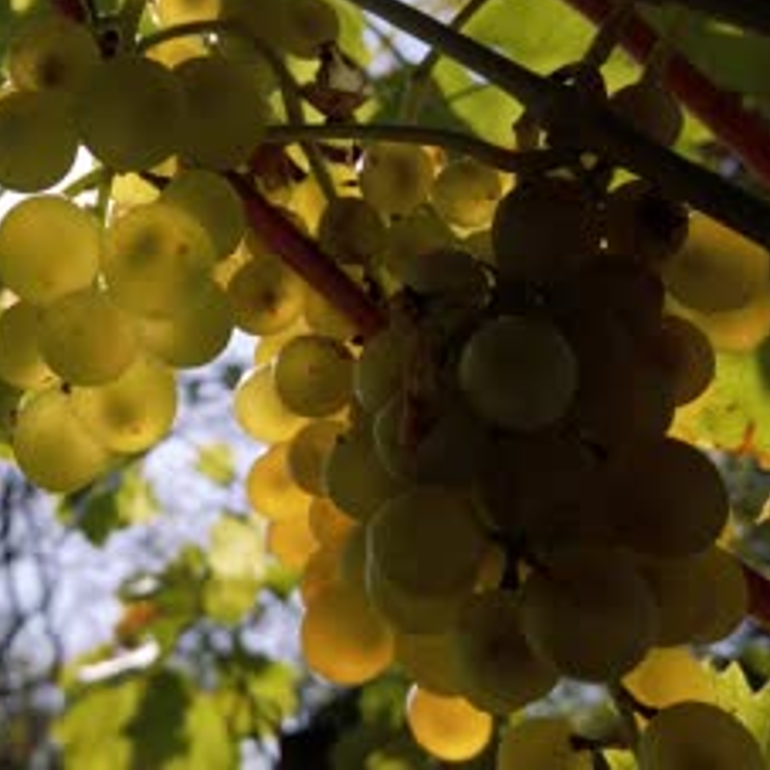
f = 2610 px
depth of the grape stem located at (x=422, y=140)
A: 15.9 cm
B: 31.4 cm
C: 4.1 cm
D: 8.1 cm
B
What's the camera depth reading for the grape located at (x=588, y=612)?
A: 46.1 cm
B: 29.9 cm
B
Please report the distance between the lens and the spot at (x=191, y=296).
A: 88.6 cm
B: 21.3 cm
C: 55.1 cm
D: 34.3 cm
D
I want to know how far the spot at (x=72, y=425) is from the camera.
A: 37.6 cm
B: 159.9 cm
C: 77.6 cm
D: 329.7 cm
A
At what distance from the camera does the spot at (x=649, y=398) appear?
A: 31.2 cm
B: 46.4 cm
A
